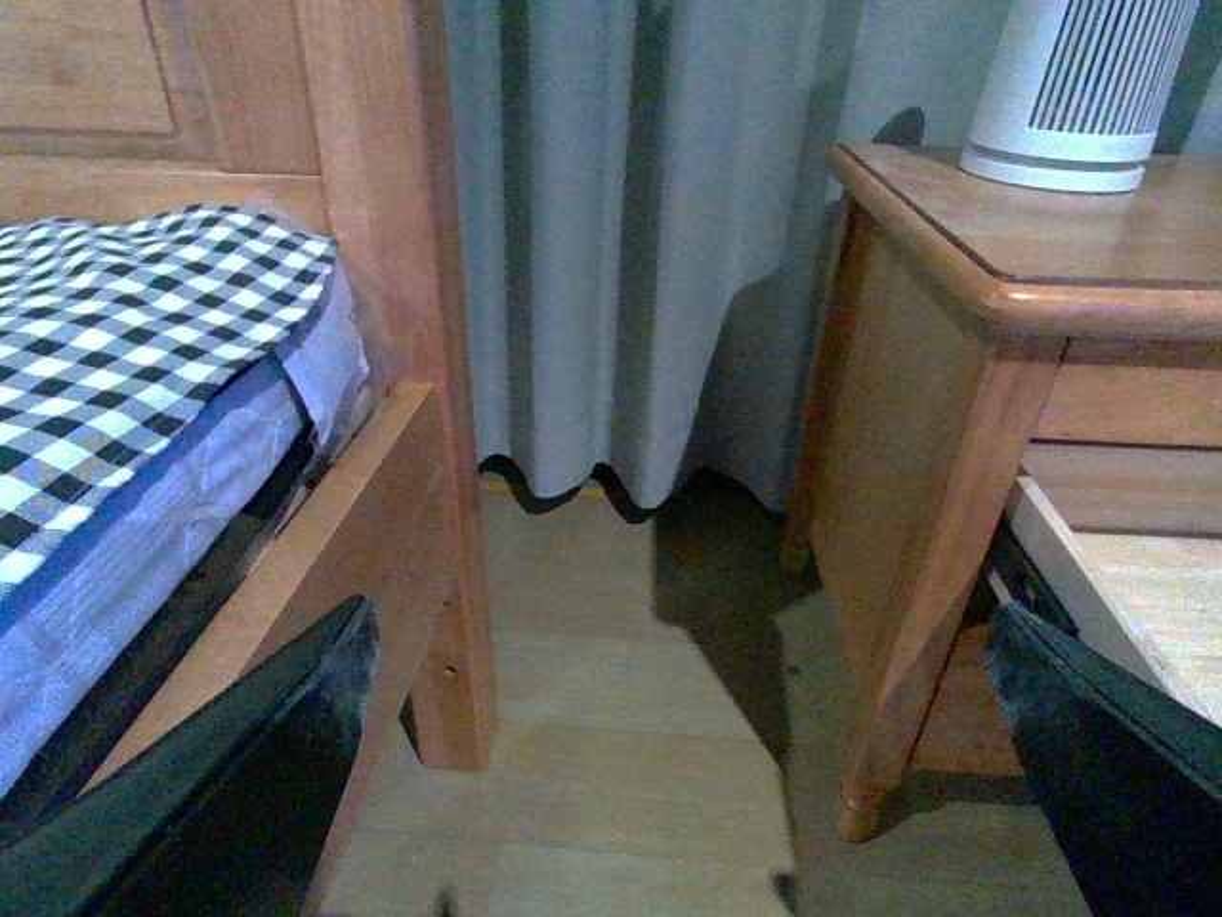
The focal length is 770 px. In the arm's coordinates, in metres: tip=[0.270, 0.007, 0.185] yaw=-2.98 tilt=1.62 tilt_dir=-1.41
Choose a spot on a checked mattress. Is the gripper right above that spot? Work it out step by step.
Checked mattress: pixel (134, 365)
Spot straight below the gripper: below the picture
Error right in the picture ≈ -0.182 m
Error up in the picture ≈ 0.185 m
Picture right, in the arm's axes = (cos(yaw), sin(yaw)) = (cos(-2.98), sin(-2.98)) = (-0.987, -0.161)
Picture up, in the arm's axes = (-sin(yaw), cos(yaw)) = (0.161, -0.987)
Move = error right * picture right + error up * picture up = -0.182 * (-0.987, -0.161) + 0.185 * (0.161, -0.987) = (0.209, -0.153) m
New position = tip + move = (0.270, 0.007) + (0.209, -0.153) = (0.479, -0.146) m
Length of the move = sqrt(0.209^2 + (-0.153)^2) = 0.259 m
Lined up (within 0.02 m)? 0.259 >= 0.02, so no
